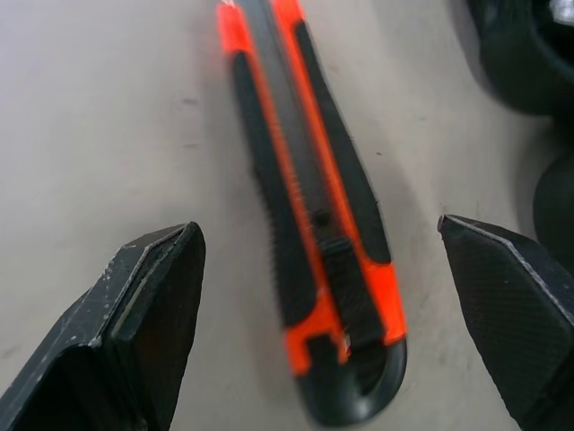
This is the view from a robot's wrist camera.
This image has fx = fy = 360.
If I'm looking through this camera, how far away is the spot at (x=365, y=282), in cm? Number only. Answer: 10.0
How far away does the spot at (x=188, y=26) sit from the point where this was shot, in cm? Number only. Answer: 11.7
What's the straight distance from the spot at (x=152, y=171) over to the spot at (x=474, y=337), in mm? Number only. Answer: 100
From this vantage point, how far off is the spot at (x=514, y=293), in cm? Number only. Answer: 6.8
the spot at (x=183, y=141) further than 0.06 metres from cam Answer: Yes.
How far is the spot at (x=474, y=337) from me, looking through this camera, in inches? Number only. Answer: 3.3
